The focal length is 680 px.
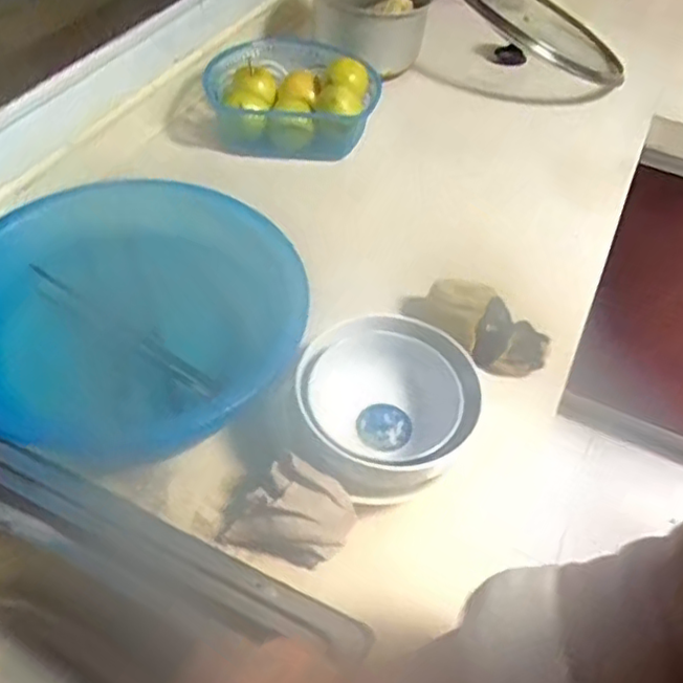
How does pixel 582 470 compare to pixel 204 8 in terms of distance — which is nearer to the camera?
pixel 204 8

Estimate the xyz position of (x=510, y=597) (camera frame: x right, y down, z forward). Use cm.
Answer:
(8.7, 13.2, 34.9)

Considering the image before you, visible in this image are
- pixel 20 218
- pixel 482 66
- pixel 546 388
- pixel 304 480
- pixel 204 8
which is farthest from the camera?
pixel 546 388

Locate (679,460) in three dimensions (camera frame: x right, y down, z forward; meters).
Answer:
(0.777, 0.274, 1.564)

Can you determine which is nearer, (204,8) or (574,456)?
(204,8)

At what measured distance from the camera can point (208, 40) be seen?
3.089ft

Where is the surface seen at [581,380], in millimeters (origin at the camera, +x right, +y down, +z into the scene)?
(542, 89, 1532)

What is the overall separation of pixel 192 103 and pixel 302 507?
0.622 metres

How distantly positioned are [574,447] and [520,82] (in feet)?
3.034

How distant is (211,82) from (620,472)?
130.3 centimetres

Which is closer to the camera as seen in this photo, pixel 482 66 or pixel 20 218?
pixel 20 218

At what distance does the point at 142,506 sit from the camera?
548mm

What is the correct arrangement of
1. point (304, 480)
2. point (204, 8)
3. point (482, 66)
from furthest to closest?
point (482, 66)
point (204, 8)
point (304, 480)

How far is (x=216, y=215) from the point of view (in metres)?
0.641

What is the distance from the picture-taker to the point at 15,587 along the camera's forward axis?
0.614 m

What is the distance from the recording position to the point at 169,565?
0.537 m

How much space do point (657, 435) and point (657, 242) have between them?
528mm

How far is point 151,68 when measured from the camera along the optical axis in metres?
0.875

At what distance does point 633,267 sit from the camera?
4.160 ft

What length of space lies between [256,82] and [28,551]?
24.06 inches

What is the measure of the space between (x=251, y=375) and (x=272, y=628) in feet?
0.668

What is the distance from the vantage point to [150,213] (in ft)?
2.119

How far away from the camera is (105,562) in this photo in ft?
1.804
